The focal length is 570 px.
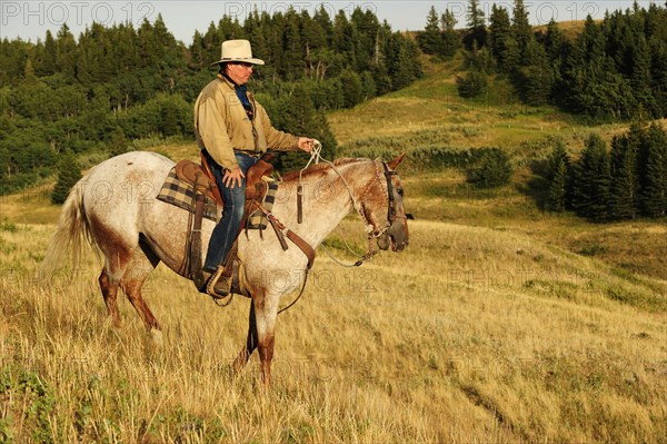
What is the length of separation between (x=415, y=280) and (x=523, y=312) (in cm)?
481

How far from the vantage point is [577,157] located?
64.4m

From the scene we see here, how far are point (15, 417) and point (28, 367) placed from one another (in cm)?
96

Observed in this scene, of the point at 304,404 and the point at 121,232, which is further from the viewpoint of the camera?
the point at 121,232

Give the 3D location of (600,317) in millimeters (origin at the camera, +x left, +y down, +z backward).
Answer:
(-8925, 3191, -18938)

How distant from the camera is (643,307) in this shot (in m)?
24.0

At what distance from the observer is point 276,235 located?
6.51 m

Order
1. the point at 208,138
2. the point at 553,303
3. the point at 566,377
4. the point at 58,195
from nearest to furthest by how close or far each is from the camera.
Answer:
the point at 208,138, the point at 566,377, the point at 553,303, the point at 58,195

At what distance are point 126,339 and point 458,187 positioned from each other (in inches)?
2355

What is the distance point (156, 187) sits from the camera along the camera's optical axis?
22.9 feet

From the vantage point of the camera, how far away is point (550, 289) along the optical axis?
951 inches

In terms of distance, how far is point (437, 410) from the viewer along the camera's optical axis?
26.2 ft

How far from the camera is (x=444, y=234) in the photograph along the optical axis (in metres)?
34.6

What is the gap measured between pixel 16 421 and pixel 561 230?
53.5 m

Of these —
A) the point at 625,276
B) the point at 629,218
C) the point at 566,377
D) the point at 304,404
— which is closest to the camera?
the point at 304,404

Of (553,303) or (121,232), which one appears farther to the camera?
(553,303)

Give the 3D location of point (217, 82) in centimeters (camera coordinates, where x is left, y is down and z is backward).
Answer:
(132, -158, -645)

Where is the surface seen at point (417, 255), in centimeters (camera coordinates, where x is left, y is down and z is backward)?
(-435, 173, -2938)

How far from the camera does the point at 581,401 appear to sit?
8.87 metres

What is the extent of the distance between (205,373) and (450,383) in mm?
5392

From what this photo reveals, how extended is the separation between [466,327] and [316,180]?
8.89 m

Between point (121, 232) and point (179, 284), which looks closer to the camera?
point (121, 232)

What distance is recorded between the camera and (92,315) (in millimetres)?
7414
